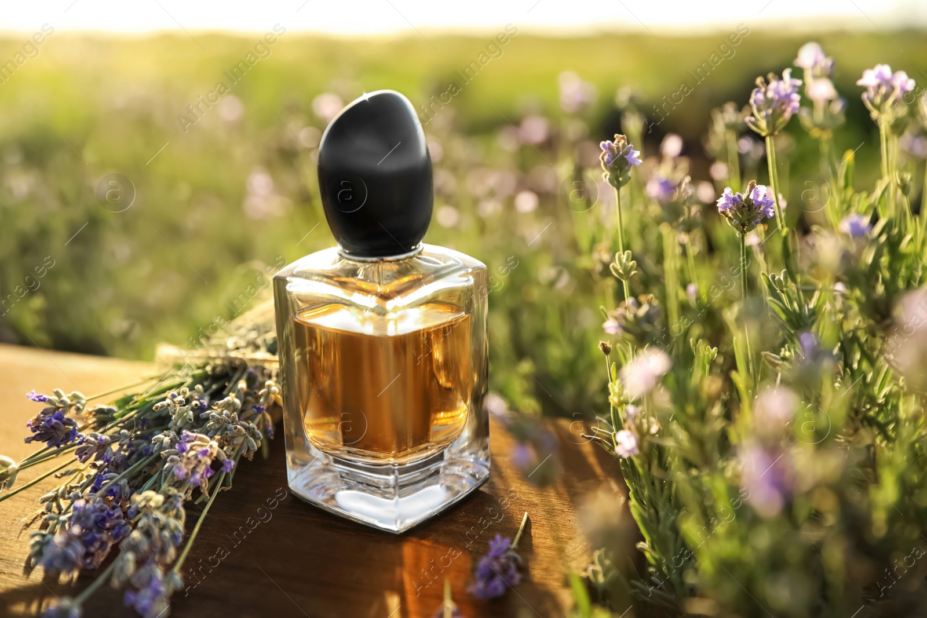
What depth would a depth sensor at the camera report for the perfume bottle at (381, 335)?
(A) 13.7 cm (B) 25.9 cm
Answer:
(B) 25.9 cm
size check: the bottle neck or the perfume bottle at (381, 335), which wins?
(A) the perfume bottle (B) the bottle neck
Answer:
(A) the perfume bottle
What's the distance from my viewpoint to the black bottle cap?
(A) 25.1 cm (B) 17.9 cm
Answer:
(A) 25.1 cm
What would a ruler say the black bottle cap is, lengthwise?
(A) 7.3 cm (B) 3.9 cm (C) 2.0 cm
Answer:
(B) 3.9 cm
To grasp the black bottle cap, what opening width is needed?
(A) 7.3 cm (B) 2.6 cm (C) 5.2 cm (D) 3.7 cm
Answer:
(B) 2.6 cm
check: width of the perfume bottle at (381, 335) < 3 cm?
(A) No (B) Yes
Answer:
(A) No
